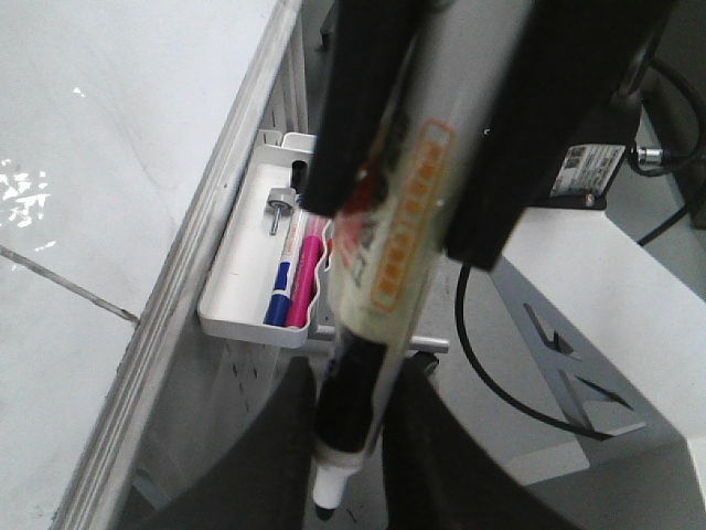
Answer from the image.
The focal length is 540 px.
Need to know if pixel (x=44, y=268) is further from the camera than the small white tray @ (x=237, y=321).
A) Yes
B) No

B

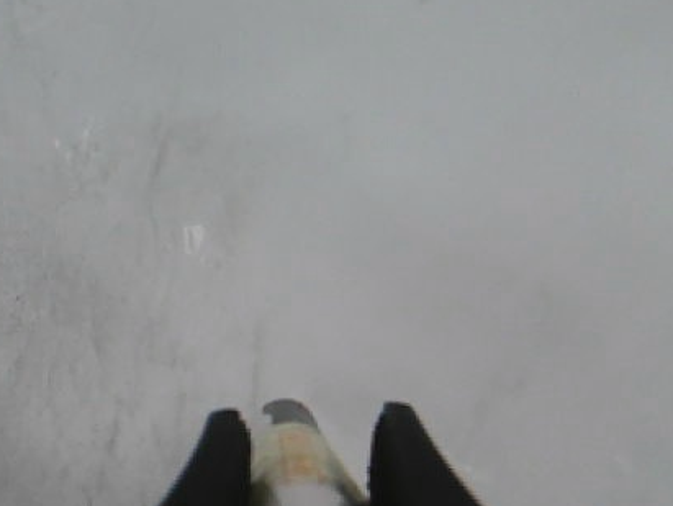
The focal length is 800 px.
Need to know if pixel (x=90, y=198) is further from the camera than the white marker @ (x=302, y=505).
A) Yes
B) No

A

